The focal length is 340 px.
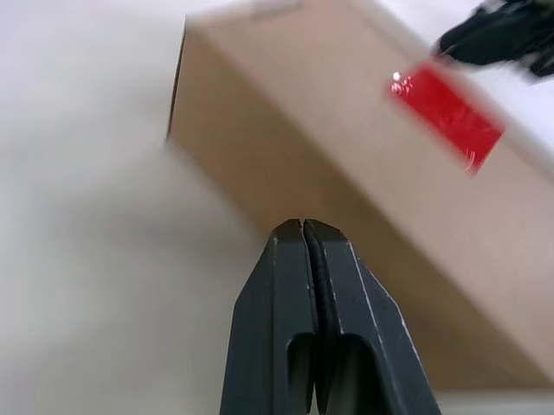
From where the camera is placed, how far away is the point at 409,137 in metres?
0.12

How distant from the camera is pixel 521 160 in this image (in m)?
0.14

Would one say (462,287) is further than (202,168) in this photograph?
No

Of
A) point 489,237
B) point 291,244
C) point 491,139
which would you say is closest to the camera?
point 291,244

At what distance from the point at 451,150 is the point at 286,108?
6.8 centimetres

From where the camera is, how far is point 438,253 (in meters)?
0.09

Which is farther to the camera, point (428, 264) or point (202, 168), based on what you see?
point (202, 168)

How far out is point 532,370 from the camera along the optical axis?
8.1cm

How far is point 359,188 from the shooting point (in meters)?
0.09

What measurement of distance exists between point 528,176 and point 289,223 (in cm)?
11.4

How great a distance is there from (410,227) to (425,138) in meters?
0.05

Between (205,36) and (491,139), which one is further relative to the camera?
(491,139)

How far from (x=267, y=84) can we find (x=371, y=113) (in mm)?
39

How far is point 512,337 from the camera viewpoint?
0.267 ft

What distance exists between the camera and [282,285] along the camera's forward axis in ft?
0.21

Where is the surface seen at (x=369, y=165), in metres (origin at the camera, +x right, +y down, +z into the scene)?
(0.026, -0.012, 0.096)

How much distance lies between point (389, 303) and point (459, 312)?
1.40 inches

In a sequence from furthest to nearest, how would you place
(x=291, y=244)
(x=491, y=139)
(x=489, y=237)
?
(x=491, y=139) → (x=489, y=237) → (x=291, y=244)

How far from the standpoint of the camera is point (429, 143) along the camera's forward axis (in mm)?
120

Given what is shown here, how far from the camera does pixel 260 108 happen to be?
0.313 feet

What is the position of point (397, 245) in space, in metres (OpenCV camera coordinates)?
(0.031, 0.009, 0.088)

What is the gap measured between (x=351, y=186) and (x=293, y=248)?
0.095ft

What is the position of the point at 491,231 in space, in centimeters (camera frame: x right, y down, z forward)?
(6.5, 0.7, 10.3)
